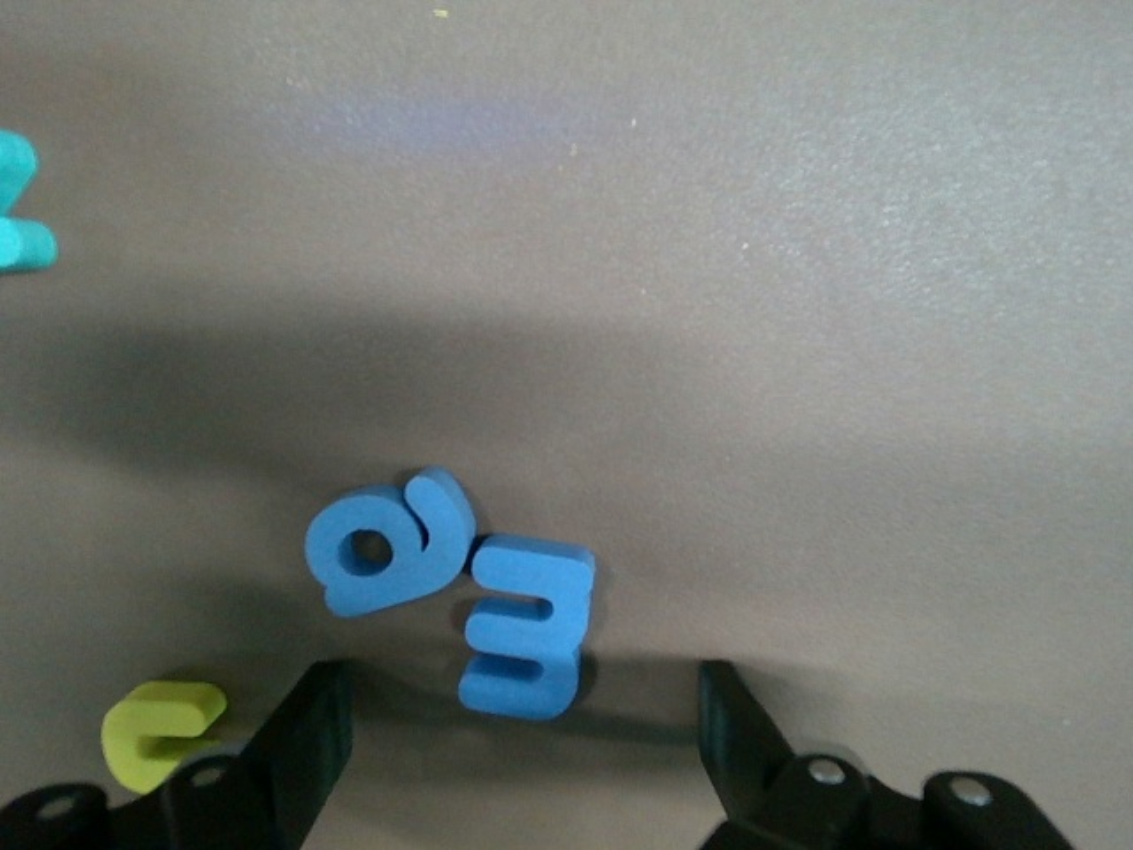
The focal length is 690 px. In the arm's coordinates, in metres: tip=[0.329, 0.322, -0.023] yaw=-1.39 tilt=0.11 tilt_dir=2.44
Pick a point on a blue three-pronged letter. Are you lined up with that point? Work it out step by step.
Blue three-pronged letter: at (521, 629)
Going straight down, the gripper lands at: (525, 677)
Gap right in the image: about 0.003 m
Gap up in the image: about 0.024 m
Image right, in the arm's axes = (cos(yaw), sin(yaw)) = (cos(-1.39), sin(-1.39)) = (0.180, -0.984)
Image up, in the arm's axes = (-sin(yaw), cos(yaw)) = (0.984, 0.180)
Move = gap right * image right + gap up * image up = 0.003 * (0.180, -0.984) + 0.024 * (0.984, 0.180) = (0.024, 0.001) m
New position = tip + move = (0.329, 0.322) + (0.024, 0.001) = (0.353, 0.323) m
Distance to move = sqrt(0.024^2 + 0.001^2) = 0.024 m
Lined up (within 0.02 m)? 0.024 >= 0.02, so no
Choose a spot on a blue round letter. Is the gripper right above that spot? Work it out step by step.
Blue round letter: at (390, 539)
Going straight down, the gripper lands at: (525, 677)
Gap right in the image: about -0.022 m
Gap up in the image: about 0.044 m
Image right, in the arm's axes = (cos(yaw), sin(yaw)) = (cos(-1.39), sin(-1.39)) = (0.180, -0.984)
Image up, in the arm's axes = (-sin(yaw), cos(yaw)) = (0.984, 0.180)
Move = gap right * image right + gap up * image up = -0.022 * (0.180, -0.984) + 0.044 * (0.984, 0.180) = (0.039, 0.030) m
New position = tip + move = (0.329, 0.322) + (0.039, 0.030) = (0.368, 0.352) m
Distance to move = sqrt(0.039^2 + 0.030^2) = 0.049 m
Lined up (within 0.02 m)? 0.049 >= 0.02, so no
